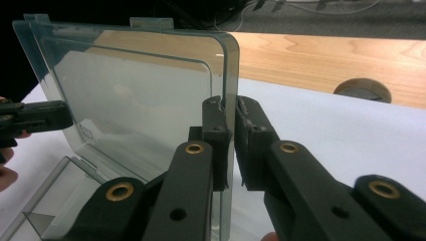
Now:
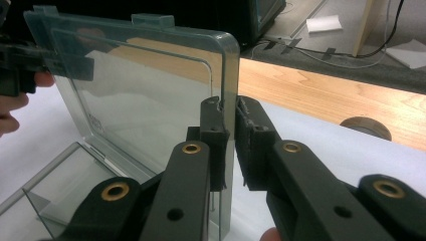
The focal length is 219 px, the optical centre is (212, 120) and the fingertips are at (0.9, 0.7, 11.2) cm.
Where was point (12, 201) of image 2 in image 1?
[14, 227]
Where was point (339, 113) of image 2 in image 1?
[332, 78]
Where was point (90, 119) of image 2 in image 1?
[81, 130]
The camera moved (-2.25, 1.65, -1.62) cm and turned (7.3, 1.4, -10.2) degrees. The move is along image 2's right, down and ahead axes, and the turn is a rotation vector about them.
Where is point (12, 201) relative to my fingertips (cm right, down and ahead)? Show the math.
Same point in image 1: (14, 227)
Lens distortion: small
Corrected for the turn = (14, 227) rotated by (-7.3, -1.4, 10.2) degrees = (-29, 225)
Parallax in x = -29 - 12 = -41 px
Pixels from centre = -29 - 212 = -241 px
Depth = (focal length * move right - pixels from centre * move ahead) / parallax = (219 * (-2.25) - (-241) * (-1.62)) / (-41) = (-492.75 - 390.42) / (-41) = -883.17 / (-41) = 21.5 cm
Right of the camera ~ -19.8 cm
Down from the camera ~ 8.0 cm
From the fingertips = (right, down, depth) - fingertips = (-19.8, 8.0, 21.5) - (0.9, 0.7, 11.2) = (-20.7, 7.3, 10.3) cm
Between the fingers? no
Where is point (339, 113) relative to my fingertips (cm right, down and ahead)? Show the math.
Same point in image 1: (332, 78)
Lens distortion: small
Corrected for the turn = (332, 78) rotated by (-7.3, -1.4, 10.2) degrees = (327, 127)
Parallax in y = 127 - 113 = 14 px
Pixels from centre = 127 - 120 = 7 px
Depth = (focal length * move down - pixels from centre * move ahead) / parallax = (219 * 1.65 - 7 * (-1.62)) / 14 = (361.35 - (-11.34)) / 14 = 372.69 / 14 = 26.6 cm
Right of the camera = (x - centre x) * depth / focal length = (339 - 212) * 26.6 / 219 = 15.4 cm
Down from the camera = (y - centre y) * depth / focal length = (113 - 120) * 26.6 / 219 = -0.9 cm
From the fingertips = (right, down, depth) - fingertips = (15.4, -0.9, 26.6) - (0.9, 0.7, 11.2) = (14.5, -1.6, 15.4) cm
Between the fingers? no
